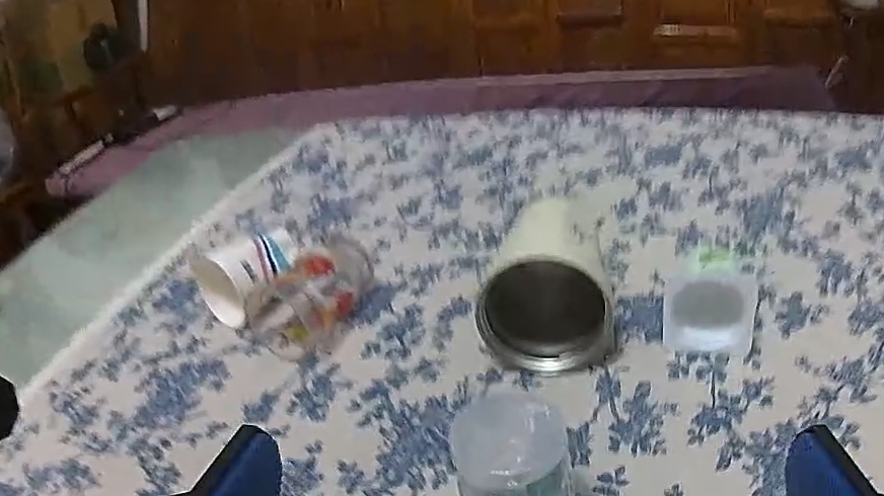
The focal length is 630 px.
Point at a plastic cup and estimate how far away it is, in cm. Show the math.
Location: (511, 447)
Edges: (459, 484), (570, 472)
Size in the image = √((570 - 459)² + (484 - 472)²) = 112 px
Real size ≈ 5.1 cm
Depth = focal length · real size / size in the image = 630 · 5.1 / 112 = 28.7 cm
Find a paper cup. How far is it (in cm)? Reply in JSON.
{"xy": [234, 278], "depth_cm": 48.9}
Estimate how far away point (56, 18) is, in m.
1.461
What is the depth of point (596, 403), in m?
0.398
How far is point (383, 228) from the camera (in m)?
0.642
